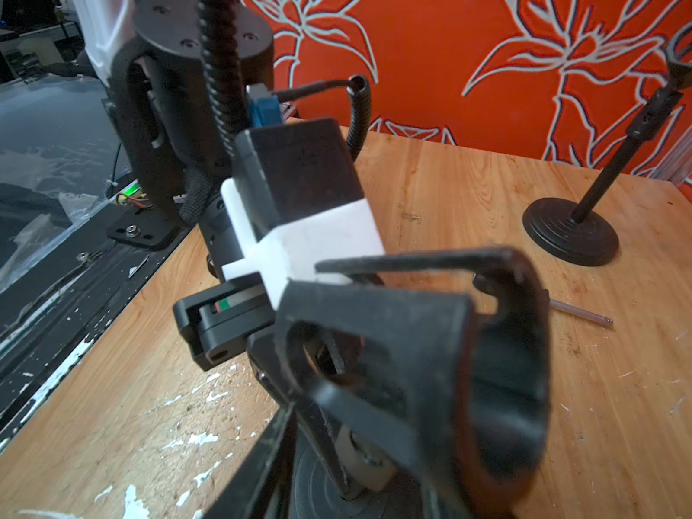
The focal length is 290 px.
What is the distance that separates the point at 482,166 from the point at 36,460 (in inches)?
23.81

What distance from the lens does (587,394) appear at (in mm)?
252

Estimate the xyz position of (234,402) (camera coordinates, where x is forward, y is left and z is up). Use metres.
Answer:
(0.241, 0.089, -0.107)

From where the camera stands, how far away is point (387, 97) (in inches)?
22.12

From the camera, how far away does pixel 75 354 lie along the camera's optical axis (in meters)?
0.264

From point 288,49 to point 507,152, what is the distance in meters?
0.470

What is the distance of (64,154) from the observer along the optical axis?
1.501 ft

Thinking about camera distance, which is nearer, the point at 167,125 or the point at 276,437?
the point at 276,437

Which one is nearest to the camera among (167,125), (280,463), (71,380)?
(280,463)

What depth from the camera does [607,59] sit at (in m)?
0.445

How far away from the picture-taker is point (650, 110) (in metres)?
0.272

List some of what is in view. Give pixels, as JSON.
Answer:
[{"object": "black microphone clip", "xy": [436, 360]}]

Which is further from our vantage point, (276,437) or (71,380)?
(71,380)

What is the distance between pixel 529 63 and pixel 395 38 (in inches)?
9.08

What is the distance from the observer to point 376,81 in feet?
1.797

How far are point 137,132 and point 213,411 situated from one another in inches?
7.56

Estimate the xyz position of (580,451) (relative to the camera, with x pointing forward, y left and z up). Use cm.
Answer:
(22.4, -18.5, -14.1)

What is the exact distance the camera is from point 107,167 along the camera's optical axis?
1.444ft
